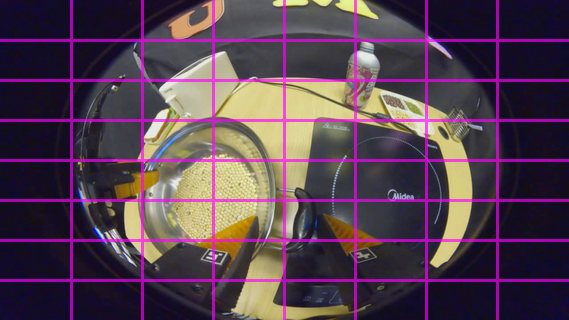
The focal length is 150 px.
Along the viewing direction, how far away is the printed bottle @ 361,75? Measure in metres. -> 0.202
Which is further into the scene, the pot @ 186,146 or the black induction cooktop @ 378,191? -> pot
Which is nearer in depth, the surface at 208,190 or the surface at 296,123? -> surface at 208,190
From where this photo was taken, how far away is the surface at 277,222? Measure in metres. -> 0.201
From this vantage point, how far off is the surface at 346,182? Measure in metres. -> 0.171
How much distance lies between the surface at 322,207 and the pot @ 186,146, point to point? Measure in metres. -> 0.246
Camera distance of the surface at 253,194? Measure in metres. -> 0.198
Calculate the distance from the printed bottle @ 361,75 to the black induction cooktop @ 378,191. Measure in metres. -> 0.244
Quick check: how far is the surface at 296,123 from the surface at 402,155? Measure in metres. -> 0.216
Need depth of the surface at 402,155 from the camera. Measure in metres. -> 0.173
